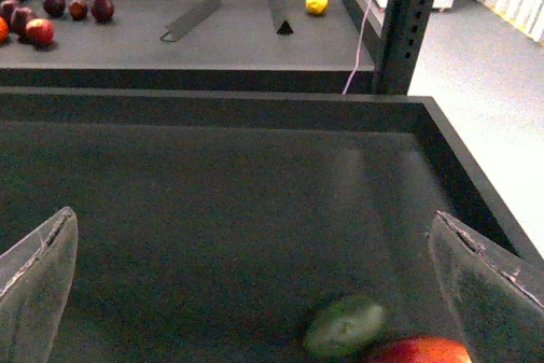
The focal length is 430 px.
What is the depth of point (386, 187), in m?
0.700
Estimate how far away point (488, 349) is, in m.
0.082
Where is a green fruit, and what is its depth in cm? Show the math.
Pixel: (345, 326)
Edges: (304, 347), (383, 308)
Size in pixels = √((383 − 304)² + (347 − 308)²) = 88 px
Real size ≈ 9.8 cm
Depth = focal length × real size ÷ size in pixels = 430 × 9.8 ÷ 88 = 47.9 cm
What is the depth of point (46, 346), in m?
0.084
